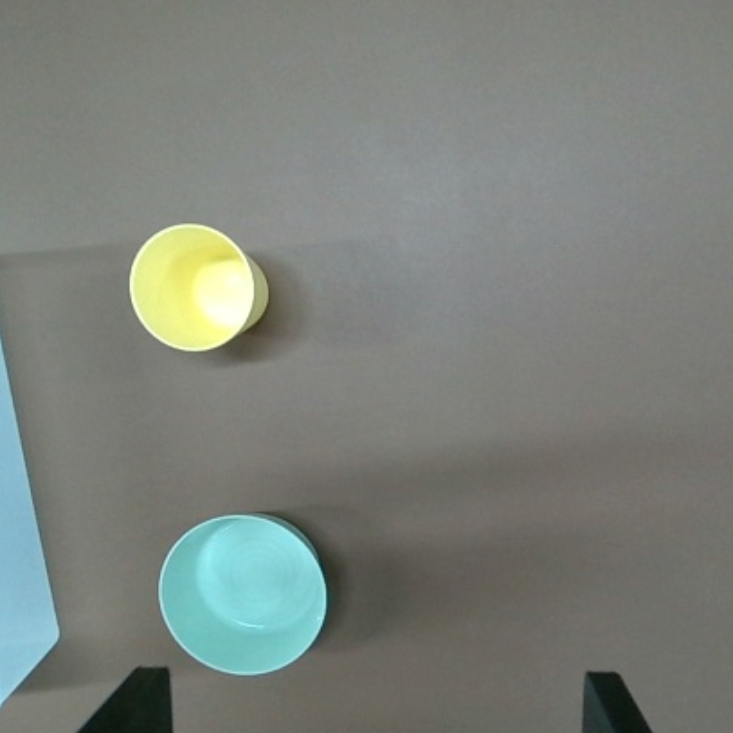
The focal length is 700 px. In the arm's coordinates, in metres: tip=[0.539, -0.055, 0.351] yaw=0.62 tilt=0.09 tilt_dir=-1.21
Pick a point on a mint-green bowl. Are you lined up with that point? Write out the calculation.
Mint-green bowl: at (242, 577)
Spot straight below the gripper: (422, 418)
Gap right in the image ≈ -0.141 m
Gap up in the image ≈ -0.122 m
Image right, in the arm's axes = (cos(yaw), sin(yaw)) = (cos(0.62), sin(0.62)) = (0.814, 0.581)
Image up, in the arm's axes = (-sin(yaw), cos(yaw)) = (-0.581, 0.814)
Move = gap right · image right + gap up · image up = -0.141 · (0.814, 0.581) + (-0.122) · (-0.581, 0.814) = (-0.044, -0.181) m
Goal = tip + move = (0.539, -0.055) + (-0.044, -0.181) = (0.495, -0.236) m
Distance to move = √((-0.044)² + (-0.181)²) = 0.186 m
Lined up (within 0.02 m)? 0.186 ≥ 0.02, so no
